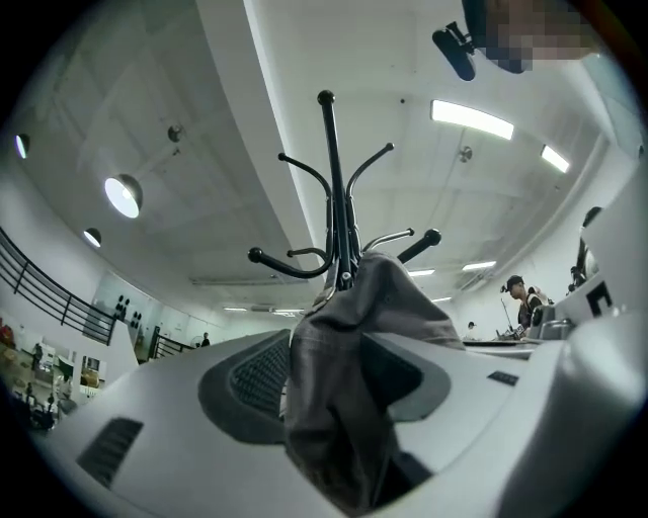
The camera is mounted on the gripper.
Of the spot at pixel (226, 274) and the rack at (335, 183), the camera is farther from the spot at pixel (226, 274).
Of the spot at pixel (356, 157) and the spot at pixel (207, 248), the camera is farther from the spot at pixel (207, 248).
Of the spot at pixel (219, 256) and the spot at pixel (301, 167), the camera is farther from the spot at pixel (219, 256).
